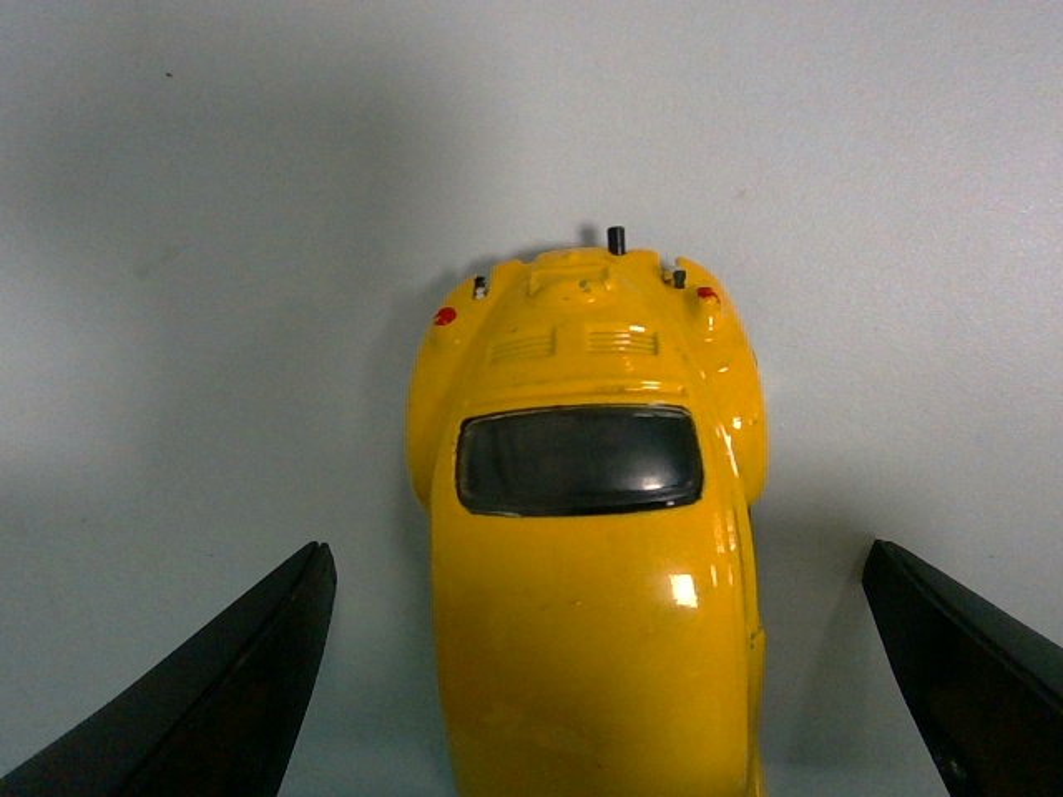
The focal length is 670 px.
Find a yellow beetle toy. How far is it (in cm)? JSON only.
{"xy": [590, 567], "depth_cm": 7.0}
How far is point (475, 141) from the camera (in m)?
0.096
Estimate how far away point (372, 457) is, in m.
0.108
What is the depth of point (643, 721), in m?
0.071
